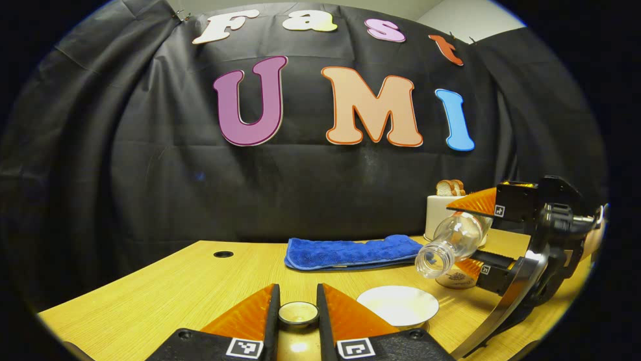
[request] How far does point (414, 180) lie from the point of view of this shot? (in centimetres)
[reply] 64.6cm
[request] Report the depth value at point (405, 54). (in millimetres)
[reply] 675mm
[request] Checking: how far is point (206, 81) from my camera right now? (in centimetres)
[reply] 58.0cm
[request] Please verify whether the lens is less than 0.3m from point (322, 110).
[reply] No
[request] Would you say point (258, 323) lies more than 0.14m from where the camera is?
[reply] No
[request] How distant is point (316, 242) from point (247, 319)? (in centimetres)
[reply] 45.6cm
